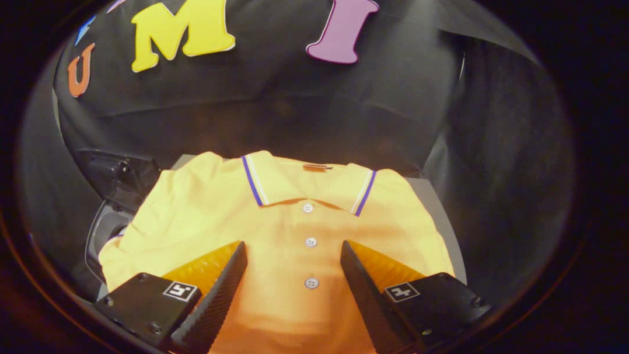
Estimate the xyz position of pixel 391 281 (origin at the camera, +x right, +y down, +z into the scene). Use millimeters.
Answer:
(45, 67, 83)

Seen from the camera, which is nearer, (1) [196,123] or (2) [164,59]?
(2) [164,59]

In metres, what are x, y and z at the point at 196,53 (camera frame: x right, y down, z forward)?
(-0.324, -0.402, 0.331)

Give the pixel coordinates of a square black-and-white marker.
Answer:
[180,291]

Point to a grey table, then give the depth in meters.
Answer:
(441, 218), 0.202 meters

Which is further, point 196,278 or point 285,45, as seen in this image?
point 285,45

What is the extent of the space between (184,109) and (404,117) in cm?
70.5

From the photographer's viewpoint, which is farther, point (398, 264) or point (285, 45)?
point (285, 45)

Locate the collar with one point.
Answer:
(317,166)

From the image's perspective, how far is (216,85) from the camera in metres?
0.45

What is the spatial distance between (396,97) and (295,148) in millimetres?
409

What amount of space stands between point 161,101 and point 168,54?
0.20m

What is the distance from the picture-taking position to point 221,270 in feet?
0.30

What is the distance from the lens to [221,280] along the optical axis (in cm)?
8.0

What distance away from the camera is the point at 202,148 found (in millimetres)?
627

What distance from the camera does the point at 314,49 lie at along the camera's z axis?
0.38 meters

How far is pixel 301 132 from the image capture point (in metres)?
0.63

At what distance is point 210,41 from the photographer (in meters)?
0.31

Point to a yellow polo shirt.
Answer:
(281, 233)

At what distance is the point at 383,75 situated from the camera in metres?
0.42

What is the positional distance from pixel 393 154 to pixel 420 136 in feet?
0.39
